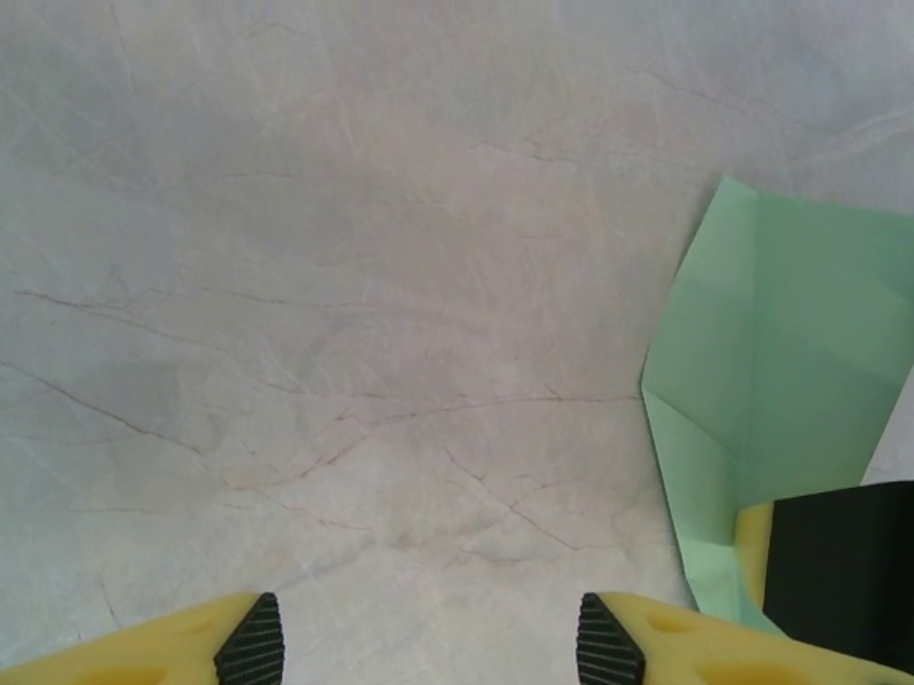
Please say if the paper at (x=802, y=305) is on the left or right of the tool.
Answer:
Hmm, right.
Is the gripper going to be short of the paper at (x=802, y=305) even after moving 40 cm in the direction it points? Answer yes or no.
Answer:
no
